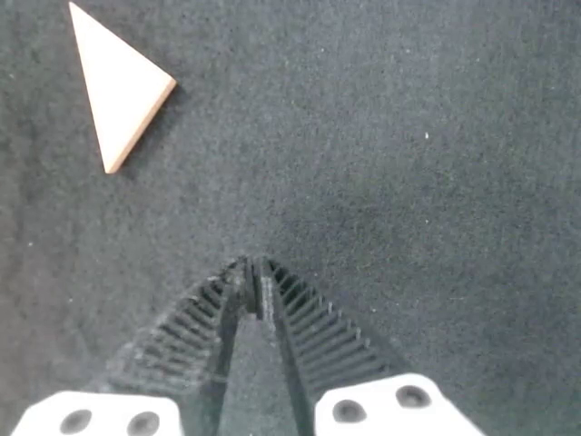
(1) Could you tell me how far apart the spot at pixel (18, 222) and the spot at pixel (424, 94) really are? Tell me briefly.
Solution: About 13.5 cm, straight-line.
(2) How far away from the viewer does the spot at pixel (467, 134) sit? Tell me briefly.
Solution: 13.3 cm.
(3) What's the distance from my viewpoint to the spot at pixel (285, 215)? Tell me briefly.
Solution: 13.5 cm, roughly.
(4) What distance separates the spot at pixel (467, 134) from the spot at pixel (285, 215)? Tell me briefly.
Solution: That's roughly 6.4 cm.
(5) Give me the depth of the spot at pixel (236, 136). Tell me briefly.
Solution: Roughly 13.0 cm.
(6) Is the spot at pixel (18, 222) at less than 25 cm from the camera?
Solution: Yes.
